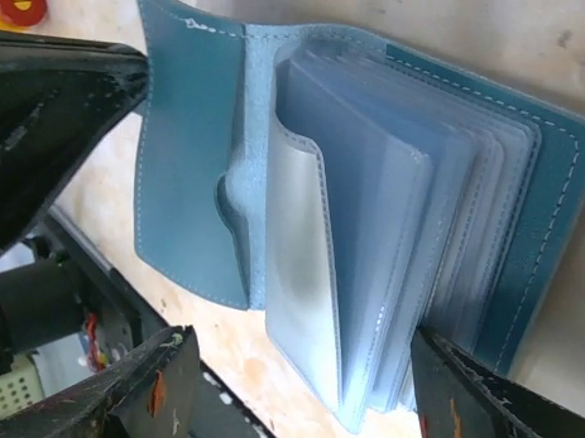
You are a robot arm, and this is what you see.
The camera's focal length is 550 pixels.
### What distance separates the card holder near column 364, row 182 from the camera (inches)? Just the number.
4.8

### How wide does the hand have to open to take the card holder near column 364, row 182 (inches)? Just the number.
3.6

